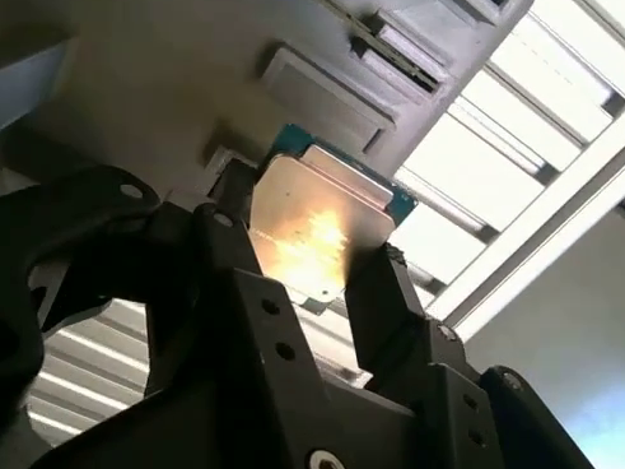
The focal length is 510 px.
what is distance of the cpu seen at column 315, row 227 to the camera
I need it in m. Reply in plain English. Roughly 0.143 m from the viewpoint.
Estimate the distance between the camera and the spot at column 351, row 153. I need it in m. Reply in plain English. 0.223 m from the camera.
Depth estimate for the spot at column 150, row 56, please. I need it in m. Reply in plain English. Its depth is about 0.203 m.
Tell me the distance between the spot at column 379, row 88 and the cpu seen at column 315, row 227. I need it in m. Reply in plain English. 0.096 m or so.
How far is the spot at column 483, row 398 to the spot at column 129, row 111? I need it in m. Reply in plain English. That's roughly 0.182 m.
